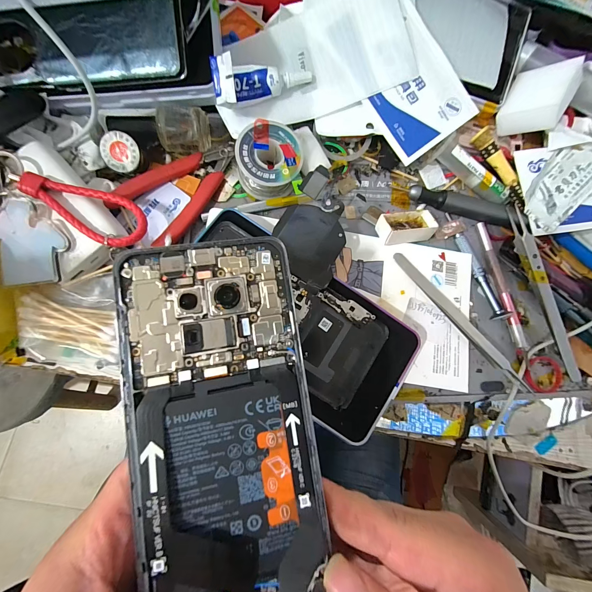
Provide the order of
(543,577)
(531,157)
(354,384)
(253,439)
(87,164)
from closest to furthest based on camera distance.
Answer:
(253,439), (354,384), (87,164), (531,157), (543,577)

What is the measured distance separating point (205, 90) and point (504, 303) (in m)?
0.318

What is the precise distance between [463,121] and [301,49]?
15.9 centimetres

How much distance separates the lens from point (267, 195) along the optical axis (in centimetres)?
24.4

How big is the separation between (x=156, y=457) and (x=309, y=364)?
0.117 meters

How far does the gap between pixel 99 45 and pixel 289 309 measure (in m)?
0.267

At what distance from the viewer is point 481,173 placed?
0.249 meters

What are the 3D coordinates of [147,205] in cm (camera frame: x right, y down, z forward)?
(-12.8, -7.8, 23.3)

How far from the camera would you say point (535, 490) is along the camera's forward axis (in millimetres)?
382

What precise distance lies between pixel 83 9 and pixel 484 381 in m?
0.436

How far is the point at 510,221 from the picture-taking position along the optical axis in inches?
9.56

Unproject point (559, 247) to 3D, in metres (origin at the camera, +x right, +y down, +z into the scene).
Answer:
(0.256, -0.047, 0.263)

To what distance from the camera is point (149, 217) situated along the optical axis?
23.0 cm

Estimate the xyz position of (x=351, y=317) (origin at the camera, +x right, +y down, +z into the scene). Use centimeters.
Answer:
(4.4, 1.7, 21.1)

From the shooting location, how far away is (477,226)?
259 mm

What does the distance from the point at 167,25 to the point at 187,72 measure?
0.029 m

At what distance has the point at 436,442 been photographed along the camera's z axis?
22.3cm

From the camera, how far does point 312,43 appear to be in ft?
0.784

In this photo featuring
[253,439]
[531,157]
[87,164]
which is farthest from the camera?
[531,157]

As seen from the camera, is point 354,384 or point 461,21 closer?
point 354,384

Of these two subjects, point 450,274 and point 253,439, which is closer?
point 253,439

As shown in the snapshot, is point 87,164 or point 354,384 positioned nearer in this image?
point 354,384

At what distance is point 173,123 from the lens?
9.03 inches
